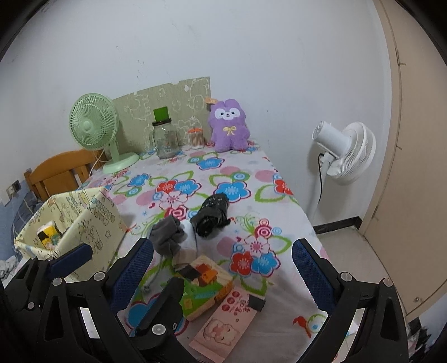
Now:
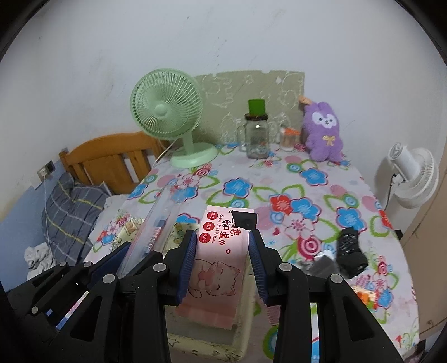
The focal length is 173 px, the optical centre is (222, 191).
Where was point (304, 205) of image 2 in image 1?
[187, 185]
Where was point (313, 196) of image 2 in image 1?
[200, 177]
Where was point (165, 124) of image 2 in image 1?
[90, 137]
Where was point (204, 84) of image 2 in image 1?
[128, 102]
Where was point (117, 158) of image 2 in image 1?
[68, 174]
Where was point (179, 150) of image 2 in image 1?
[110, 160]
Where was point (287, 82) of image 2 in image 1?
[194, 88]
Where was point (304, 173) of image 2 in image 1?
[201, 162]
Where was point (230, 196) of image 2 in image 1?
[131, 187]
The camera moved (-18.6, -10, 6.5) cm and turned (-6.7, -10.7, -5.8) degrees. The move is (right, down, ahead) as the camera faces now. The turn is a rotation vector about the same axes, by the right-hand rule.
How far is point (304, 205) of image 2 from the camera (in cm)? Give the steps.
Same point in image 1: (187, 185)
Lens distortion: too large to triangulate
Depth ≈ 35.0 cm
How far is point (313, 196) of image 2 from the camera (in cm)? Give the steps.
Same point in image 1: (200, 177)
Lens distortion: too large to triangulate
Depth ≈ 36.9 cm
